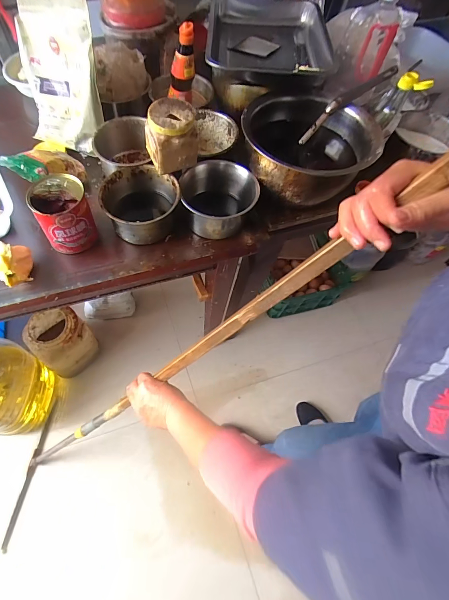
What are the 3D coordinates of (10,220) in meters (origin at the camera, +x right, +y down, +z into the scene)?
(-0.446, -0.165, 0.586)

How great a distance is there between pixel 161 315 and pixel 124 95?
0.878 meters

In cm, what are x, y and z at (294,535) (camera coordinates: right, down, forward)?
(4.5, 16.6, 25.3)

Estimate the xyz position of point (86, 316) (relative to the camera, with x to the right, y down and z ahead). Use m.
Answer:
(-0.598, 0.063, 1.279)

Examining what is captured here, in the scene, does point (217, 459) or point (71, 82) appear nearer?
point (217, 459)

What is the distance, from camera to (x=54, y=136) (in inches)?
26.32

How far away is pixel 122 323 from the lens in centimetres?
134.0

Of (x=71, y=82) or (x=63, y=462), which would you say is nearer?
(x=71, y=82)

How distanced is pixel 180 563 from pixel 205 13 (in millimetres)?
1643

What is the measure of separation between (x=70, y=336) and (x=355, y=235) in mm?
961

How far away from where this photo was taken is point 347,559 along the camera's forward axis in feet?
0.663

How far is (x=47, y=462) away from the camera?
108.9cm

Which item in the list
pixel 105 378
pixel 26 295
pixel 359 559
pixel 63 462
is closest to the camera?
pixel 359 559

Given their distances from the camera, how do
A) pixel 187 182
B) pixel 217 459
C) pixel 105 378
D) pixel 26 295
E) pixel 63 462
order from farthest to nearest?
pixel 105 378 > pixel 63 462 > pixel 187 182 > pixel 26 295 > pixel 217 459

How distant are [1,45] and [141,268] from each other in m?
1.316

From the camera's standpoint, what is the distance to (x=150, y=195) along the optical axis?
0.665m

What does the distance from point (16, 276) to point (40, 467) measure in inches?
34.77

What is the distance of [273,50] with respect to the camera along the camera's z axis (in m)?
0.711

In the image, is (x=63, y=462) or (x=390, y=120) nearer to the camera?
(x=390, y=120)

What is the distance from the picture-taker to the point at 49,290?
22.26 inches

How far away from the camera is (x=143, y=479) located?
1.140 m

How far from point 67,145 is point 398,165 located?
69.5 centimetres

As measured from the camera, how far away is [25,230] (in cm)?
61.2
